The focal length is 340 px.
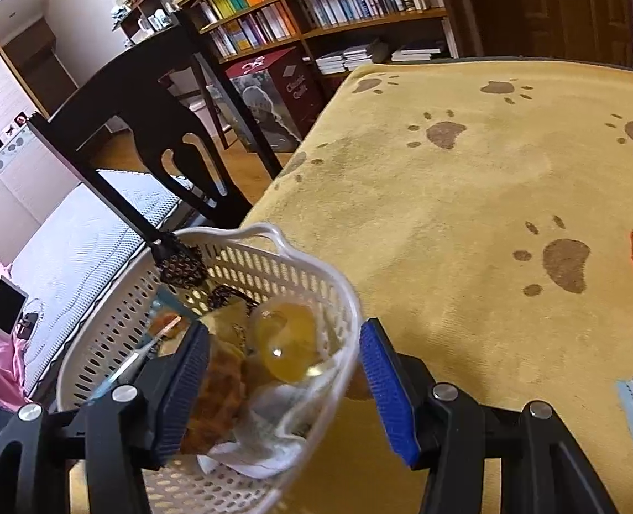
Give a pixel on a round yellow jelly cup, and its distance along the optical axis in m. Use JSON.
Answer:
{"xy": [288, 342], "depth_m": 0.175}

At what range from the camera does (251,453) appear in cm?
13.5

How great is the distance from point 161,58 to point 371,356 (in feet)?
2.33

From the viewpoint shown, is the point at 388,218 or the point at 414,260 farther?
the point at 388,218

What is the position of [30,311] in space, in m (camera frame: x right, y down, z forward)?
(-1.320, 0.281, 1.159)

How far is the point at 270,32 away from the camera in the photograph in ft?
5.40

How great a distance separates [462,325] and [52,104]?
587.6 centimetres

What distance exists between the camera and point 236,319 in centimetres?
19.6

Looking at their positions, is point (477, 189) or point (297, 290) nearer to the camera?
point (297, 290)

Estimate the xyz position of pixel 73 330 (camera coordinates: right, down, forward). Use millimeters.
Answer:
(-844, 274, 956)

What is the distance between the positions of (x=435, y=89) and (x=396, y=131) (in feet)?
0.30

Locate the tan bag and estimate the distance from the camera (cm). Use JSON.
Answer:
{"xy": [221, 389], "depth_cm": 14.5}

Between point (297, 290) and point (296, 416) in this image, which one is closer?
point (296, 416)

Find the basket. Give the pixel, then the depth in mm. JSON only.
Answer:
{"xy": [288, 262], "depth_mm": 190}

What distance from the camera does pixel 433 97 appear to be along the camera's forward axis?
1.101ft

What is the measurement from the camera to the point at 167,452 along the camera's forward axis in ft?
0.22

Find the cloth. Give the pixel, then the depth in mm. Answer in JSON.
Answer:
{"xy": [481, 207], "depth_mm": 238}

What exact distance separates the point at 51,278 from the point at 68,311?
42.1 cm

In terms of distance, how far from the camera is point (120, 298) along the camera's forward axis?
20.4 cm

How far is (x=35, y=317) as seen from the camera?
3.627 ft

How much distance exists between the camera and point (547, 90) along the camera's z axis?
28.2 cm
